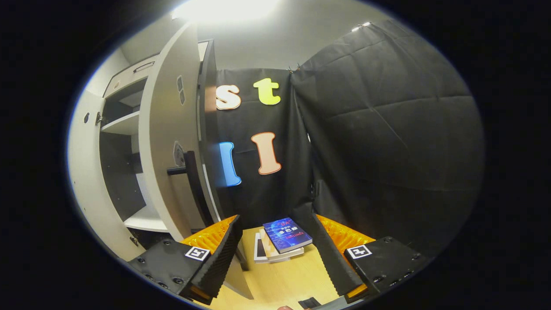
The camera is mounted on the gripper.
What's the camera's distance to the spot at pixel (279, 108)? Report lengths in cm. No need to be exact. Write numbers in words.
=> One hundred two centimetres
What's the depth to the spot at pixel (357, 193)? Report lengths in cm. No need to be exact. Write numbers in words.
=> Sixty-three centimetres
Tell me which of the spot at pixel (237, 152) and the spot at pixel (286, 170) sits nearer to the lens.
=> The spot at pixel (237, 152)
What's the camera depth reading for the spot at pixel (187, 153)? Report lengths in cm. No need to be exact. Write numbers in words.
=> Twelve centimetres
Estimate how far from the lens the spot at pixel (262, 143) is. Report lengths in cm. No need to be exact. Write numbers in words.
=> Ninety-five centimetres
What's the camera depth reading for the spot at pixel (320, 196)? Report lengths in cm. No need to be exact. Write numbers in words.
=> Ninety-one centimetres
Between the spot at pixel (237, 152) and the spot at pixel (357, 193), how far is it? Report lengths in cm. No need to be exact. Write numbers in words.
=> Seventy-seven centimetres
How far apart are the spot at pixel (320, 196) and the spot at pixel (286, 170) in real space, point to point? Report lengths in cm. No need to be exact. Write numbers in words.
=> Thirty-three centimetres
